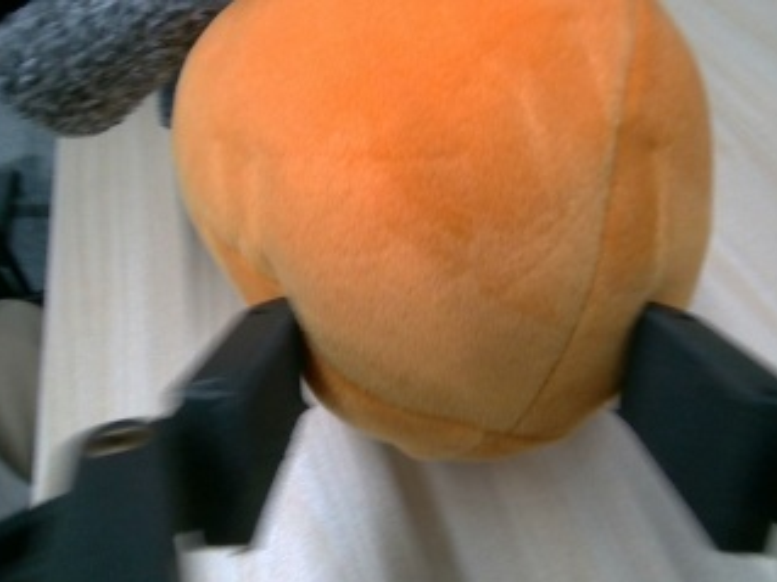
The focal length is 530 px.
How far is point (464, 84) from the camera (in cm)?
7.2
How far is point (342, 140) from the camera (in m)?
0.09
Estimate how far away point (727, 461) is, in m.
0.07
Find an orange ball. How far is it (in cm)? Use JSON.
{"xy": [442, 208], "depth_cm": 7.5}
